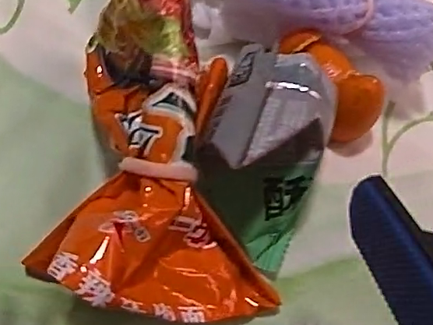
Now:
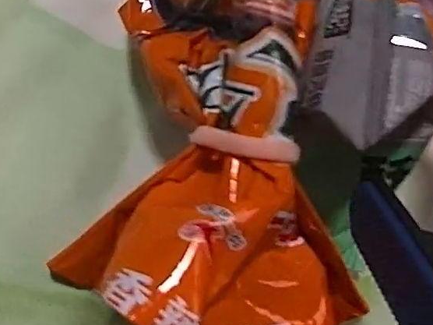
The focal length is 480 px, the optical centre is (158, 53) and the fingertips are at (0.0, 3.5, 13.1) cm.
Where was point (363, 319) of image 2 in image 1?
[276, 309]
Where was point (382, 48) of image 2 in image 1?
[263, 93]
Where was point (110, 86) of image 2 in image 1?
[75, 131]
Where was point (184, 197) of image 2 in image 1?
[112, 207]
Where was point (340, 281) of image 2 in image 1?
[251, 277]
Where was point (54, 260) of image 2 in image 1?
[26, 258]
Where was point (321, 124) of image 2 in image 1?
[213, 153]
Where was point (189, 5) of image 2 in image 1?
[129, 67]
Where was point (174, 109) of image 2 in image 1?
[112, 146]
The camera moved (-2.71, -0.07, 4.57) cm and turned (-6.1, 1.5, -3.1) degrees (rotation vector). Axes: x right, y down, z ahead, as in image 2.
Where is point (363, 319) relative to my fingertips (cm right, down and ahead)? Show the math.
In image 1: (276, 309)
Lens distortion: too large to triangulate
Estimated depth ~ 12.5 cm
Right of the camera ~ 6.5 cm
Down from the camera ~ 8.4 cm
From the fingertips = (right, down, depth) - fingertips = (6.5, 8.4, 12.5) - (0.0, 3.5, 13.1) = (6.5, 4.9, -0.6) cm
Is that point where the fingertips would close? no
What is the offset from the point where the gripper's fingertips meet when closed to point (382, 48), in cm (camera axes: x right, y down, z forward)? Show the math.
In image 1: (263, 93)
Lens distortion: too large to triangulate
Estimated depth ~ 11.6 cm
Right of the camera ~ 5.9 cm
Down from the camera ~ -0.1 cm
From the fingertips = (right, down, depth) - fingertips = (5.9, -0.1, 11.6) - (0.0, 3.5, 13.1) = (5.9, -3.6, -1.5) cm
Is that point where the fingertips would close? no
